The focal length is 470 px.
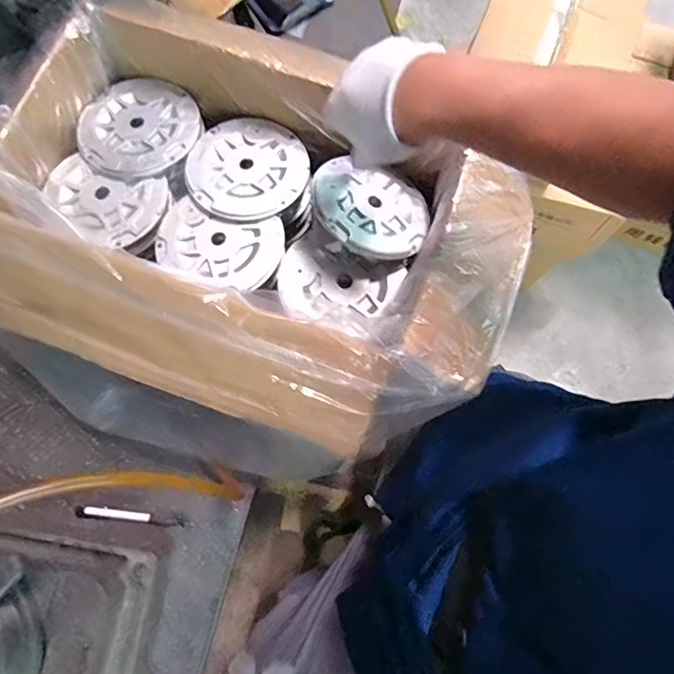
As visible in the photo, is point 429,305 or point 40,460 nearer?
point 429,305

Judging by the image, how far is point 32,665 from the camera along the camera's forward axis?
0.47 metres

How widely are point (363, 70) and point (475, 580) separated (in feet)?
1.21

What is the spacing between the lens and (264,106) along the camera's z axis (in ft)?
1.77

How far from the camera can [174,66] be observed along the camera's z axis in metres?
0.54

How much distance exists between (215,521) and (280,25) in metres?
0.74

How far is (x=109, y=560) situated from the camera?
21.08 inches

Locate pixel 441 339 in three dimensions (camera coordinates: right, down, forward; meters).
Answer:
(0.098, 0.003, 0.443)

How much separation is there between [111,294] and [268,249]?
0.17 meters

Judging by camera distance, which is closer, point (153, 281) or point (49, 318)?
point (153, 281)

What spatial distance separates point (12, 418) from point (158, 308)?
1.128 ft

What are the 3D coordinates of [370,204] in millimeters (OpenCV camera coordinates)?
(36, -144, 513)

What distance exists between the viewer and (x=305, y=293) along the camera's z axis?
50.0 centimetres

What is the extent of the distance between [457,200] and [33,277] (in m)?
0.42

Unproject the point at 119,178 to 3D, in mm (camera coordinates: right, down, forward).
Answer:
(-241, -176, 525)

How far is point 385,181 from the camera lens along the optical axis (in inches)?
21.14

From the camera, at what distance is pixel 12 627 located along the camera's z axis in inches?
18.16

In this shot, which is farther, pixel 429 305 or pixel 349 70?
pixel 429 305

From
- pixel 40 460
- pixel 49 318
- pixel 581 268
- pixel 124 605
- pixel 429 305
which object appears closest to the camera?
pixel 429 305

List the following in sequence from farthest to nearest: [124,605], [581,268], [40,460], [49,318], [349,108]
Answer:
[581,268], [40,460], [124,605], [49,318], [349,108]

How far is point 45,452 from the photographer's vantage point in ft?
1.99

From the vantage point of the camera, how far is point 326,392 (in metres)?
0.45

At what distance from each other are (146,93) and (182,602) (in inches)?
23.87
